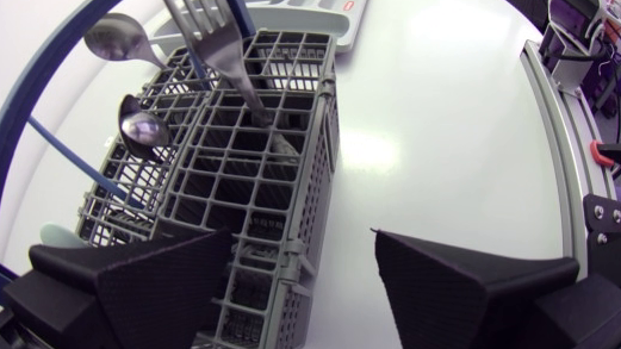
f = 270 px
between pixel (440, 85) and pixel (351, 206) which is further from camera pixel (440, 85)
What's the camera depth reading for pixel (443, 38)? That's 35.1 centimetres.
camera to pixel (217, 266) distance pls About 8.9 centimetres from the camera.
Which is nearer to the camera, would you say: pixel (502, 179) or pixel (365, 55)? Pixel (502, 179) is in front.
